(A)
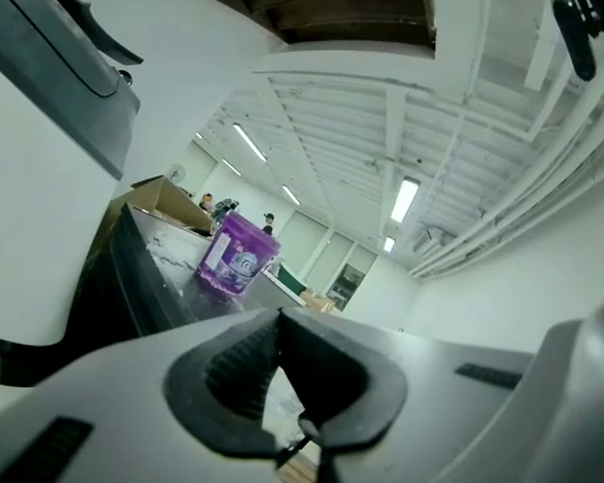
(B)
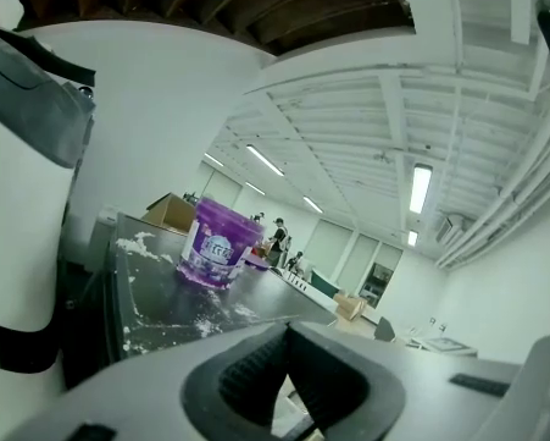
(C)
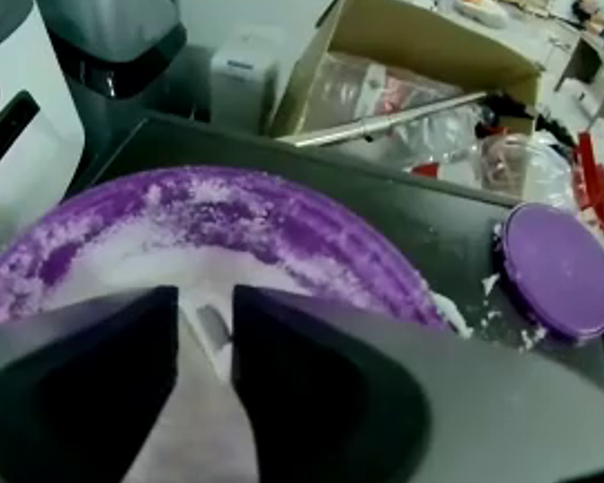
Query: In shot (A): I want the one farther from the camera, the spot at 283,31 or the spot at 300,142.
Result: spot at 300,142
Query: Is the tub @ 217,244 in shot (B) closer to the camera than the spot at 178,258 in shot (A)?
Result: yep
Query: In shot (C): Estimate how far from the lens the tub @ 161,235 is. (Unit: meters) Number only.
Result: 0.16
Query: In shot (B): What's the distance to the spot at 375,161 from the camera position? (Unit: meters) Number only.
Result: 2.46
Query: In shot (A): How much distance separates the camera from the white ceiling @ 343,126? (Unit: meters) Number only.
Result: 2.24
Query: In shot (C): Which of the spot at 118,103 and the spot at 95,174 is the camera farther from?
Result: spot at 118,103
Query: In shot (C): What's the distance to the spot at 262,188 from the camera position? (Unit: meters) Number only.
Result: 0.15
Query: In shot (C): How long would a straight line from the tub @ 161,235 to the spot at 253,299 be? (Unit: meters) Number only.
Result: 0.08
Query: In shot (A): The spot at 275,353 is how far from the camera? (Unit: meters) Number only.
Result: 0.11
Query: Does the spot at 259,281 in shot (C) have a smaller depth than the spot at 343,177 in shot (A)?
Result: yep
